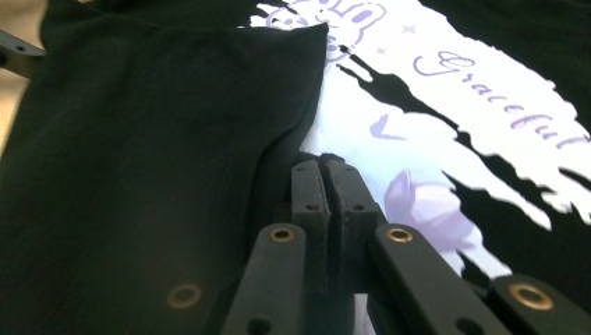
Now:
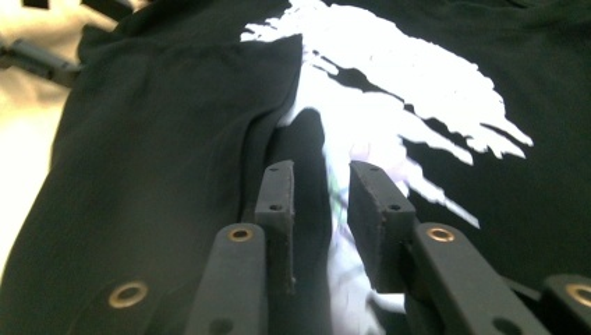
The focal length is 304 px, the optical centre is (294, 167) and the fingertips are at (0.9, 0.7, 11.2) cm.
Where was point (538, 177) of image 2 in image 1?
out of view
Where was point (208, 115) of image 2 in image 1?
[204, 128]
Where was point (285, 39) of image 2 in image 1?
[306, 28]
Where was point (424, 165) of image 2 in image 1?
[484, 229]
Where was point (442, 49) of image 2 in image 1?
[508, 57]
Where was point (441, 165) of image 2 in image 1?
[507, 229]
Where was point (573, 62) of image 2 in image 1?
out of view
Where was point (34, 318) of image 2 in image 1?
out of view
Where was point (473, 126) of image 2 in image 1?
[549, 172]
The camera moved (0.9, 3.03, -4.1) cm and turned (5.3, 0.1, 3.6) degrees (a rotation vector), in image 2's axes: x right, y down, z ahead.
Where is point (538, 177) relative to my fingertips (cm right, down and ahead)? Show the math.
Match in image 1: out of view, so can't triangulate
Depth: about 14.6 cm
Right of the camera = (x - centre x) * depth / focal length = (538 - 294) * 14.6 / 304 = 11.7 cm
Down from the camera = (y - centre y) * depth / focal length = (177 - 167) * 14.6 / 304 = 0.5 cm
Offset = (right, down, depth) - fingertips = (11.7, 0.5, 14.6) - (0.9, 0.7, 11.2) = (10.8, -0.2, 3.4) cm
Between the fingers? no
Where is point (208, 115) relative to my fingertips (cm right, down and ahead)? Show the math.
Match in image 1: (204, 128)
Lens distortion: small
Corrected for the turn = (204, 128) rotated by (-5.3, -0.1, -3.6) degrees = (203, 162)
Parallax in y = 162 - 115 = 47 px
Pixels from centre = 162 - 167 = -5 px
Depth = (focal length * move down - pixels from centre * move ahead) / parallax = (304 * 3.03 - (-5) * (-4.1)) / 47 = (921.12 - 20.5) / 47 = 900.62 / 47 = 19.2 cm
Right of the camera = (x - centre x) * depth / focal length = (208 - 294) * 19.2 / 304 = -5.4 cm
Down from the camera = (y - centre y) * depth / focal length = (115 - 167) * 19.2 / 304 = -3.3 cm
Offset = (right, down, depth) - fingertips = (-5.4, -3.3, 19.2) - (0.9, 0.7, 11.2) = (-6.3, -4.0, 8.0) cm
Between the fingers? no
